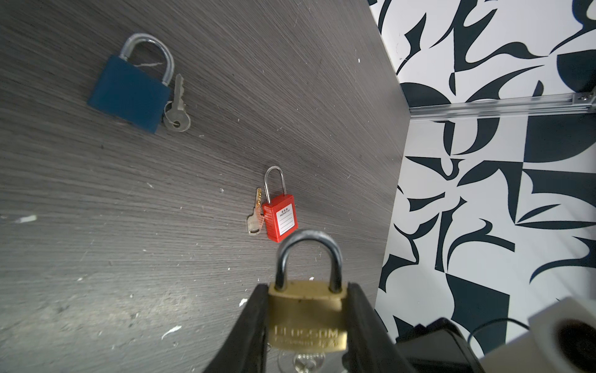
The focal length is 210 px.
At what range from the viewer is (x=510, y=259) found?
0.537m

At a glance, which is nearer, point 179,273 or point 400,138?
point 179,273

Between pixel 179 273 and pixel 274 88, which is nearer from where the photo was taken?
pixel 179 273

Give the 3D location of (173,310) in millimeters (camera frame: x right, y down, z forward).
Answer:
(-121, 114, 191)

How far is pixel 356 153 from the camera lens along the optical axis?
17.43 inches

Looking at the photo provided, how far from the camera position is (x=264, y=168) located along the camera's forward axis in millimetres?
255

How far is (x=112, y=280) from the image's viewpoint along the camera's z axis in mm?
156

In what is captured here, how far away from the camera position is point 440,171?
0.685 m

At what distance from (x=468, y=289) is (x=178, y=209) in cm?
72.4

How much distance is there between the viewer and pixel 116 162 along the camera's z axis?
15.1cm

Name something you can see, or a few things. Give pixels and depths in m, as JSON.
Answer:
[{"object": "brass padlock", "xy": [308, 317], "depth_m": 0.086}, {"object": "two-tone key", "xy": [255, 213], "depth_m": 0.250}, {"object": "silver key", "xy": [177, 106], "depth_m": 0.172}]

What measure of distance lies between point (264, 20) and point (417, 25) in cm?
42.3

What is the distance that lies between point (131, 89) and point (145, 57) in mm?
32

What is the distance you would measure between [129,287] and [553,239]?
813mm

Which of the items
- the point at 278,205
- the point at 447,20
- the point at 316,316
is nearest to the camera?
the point at 316,316

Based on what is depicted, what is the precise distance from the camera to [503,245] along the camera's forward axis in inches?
21.65

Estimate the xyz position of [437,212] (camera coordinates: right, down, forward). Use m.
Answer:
(0.416, 0.102, 0.658)

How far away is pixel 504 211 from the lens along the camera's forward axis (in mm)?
566
